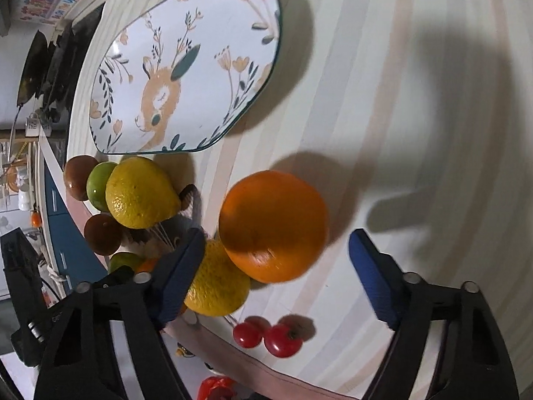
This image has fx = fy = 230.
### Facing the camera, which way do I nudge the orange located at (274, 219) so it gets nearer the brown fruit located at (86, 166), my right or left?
right

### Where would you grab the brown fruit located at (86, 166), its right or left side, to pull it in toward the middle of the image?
right

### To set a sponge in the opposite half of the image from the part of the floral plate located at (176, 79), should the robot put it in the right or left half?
right

